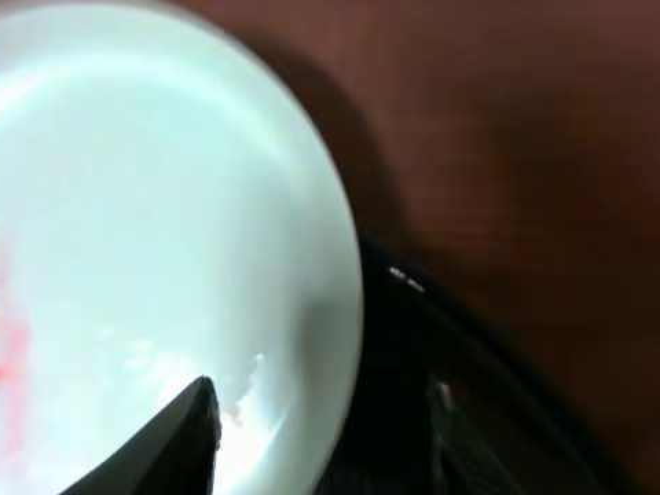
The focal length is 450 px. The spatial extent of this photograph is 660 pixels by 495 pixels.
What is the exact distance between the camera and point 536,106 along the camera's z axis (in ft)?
0.600

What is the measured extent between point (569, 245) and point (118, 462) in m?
0.158

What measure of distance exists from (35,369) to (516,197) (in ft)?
0.610

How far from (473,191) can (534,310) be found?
49mm

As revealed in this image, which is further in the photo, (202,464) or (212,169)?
(212,169)

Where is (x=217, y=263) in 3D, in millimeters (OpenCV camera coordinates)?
(-39, 6, 155)

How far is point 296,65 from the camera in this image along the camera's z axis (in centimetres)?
19.9

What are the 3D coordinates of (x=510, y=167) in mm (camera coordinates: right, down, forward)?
(70, -31, 175)

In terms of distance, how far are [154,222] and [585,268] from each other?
0.154m

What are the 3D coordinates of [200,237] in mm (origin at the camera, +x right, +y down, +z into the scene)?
(-46, -4, 156)

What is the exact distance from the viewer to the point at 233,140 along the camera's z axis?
0.500ft

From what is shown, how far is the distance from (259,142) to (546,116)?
0.116 metres

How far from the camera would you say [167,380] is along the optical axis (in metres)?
0.147

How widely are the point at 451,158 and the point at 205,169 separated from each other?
0.096 meters

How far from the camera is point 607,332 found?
0.504 ft

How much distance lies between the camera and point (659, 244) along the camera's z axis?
0.161 m

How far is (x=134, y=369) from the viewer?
0.149 meters

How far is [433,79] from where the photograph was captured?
7.54 inches

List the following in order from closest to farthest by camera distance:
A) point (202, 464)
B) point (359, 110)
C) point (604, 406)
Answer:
point (202, 464) → point (604, 406) → point (359, 110)

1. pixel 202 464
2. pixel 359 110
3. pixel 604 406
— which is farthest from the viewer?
pixel 359 110

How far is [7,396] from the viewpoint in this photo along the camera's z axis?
0.490 feet

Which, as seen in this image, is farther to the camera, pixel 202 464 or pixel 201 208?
pixel 201 208

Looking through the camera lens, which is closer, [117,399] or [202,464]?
[202,464]
